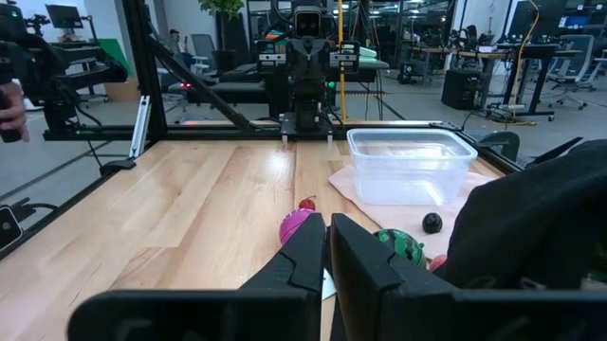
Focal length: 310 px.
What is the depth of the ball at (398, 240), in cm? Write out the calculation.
Real span: about 4.7 cm
Opposite edges: (382, 230), (425, 258)
Span in the image = sqrt((425 - 382)^2 + (258 - 230)^2) = 51 px
Depth = focal length * real span / span in the image = 310 * 4.7 / 51 = 28.6 cm
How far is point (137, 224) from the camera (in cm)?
42.2
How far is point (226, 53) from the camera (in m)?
1.48
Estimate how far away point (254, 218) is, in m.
0.44
